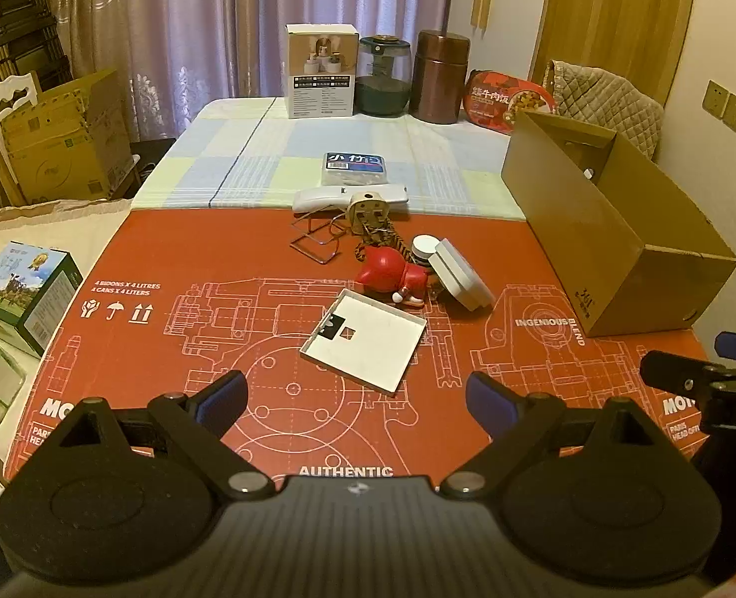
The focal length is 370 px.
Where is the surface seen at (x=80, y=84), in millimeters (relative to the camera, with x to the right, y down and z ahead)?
(-923, -683, 777)

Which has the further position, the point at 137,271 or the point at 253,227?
the point at 253,227

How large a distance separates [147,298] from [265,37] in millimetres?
1406

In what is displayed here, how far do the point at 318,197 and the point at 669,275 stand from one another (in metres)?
0.414

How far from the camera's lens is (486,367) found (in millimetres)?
327

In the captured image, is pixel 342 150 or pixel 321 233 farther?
pixel 342 150

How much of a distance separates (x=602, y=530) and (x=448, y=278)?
0.304 metres

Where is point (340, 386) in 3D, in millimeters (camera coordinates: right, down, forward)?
(-22, 72, 303)

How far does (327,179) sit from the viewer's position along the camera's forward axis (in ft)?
1.518

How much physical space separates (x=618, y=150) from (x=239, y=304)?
0.636 metres

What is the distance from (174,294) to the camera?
35.2 cm

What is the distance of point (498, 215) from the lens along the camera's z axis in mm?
497

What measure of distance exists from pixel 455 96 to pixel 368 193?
43.2 cm

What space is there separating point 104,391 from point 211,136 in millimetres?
511

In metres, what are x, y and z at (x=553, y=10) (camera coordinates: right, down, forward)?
(0.432, -0.654, 0.582)

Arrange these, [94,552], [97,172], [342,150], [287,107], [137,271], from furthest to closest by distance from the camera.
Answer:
[97,172]
[287,107]
[342,150]
[137,271]
[94,552]

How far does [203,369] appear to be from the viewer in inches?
11.76

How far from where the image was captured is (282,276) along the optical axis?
384 mm

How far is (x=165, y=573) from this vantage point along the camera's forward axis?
1.41 inches

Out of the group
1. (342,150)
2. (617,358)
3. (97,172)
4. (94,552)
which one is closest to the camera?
(94,552)

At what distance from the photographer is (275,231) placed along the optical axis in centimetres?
43.4

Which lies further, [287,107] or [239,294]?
[287,107]

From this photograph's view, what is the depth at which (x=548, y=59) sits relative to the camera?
67.7 centimetres
